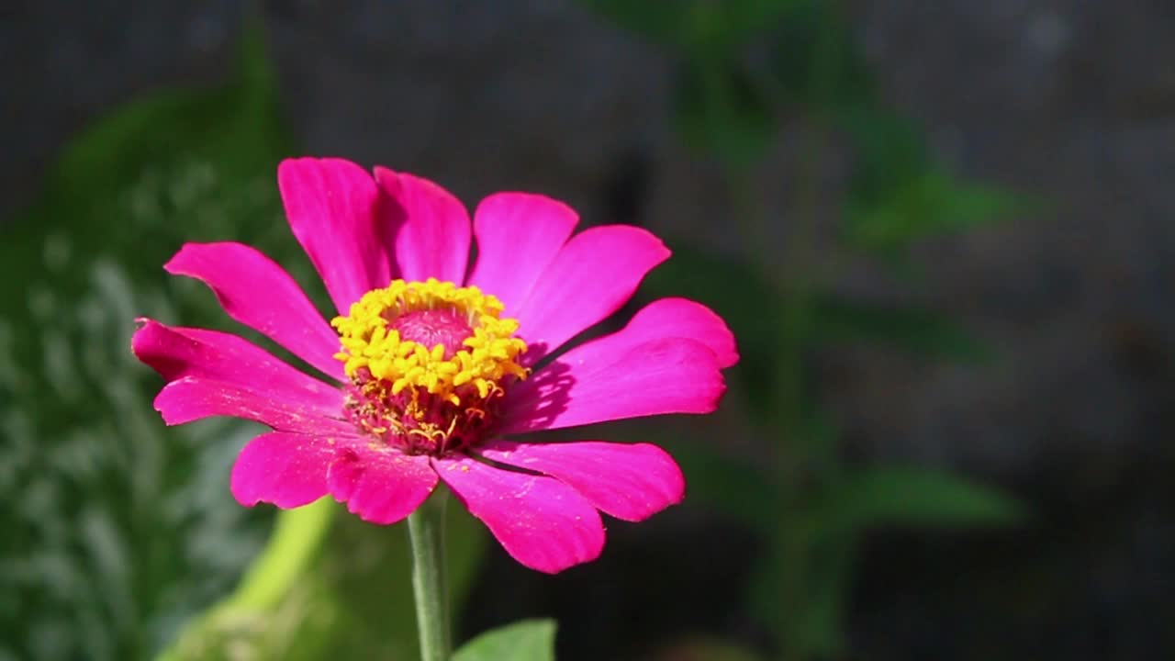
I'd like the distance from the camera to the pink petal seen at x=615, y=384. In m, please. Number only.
0.244
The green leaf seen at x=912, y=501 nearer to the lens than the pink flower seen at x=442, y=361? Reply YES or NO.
NO
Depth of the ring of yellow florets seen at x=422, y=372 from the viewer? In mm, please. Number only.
244
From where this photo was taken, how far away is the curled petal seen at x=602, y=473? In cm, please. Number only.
22.6
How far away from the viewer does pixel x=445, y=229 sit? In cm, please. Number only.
26.2
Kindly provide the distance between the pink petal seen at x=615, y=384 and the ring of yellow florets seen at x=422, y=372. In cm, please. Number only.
2.1
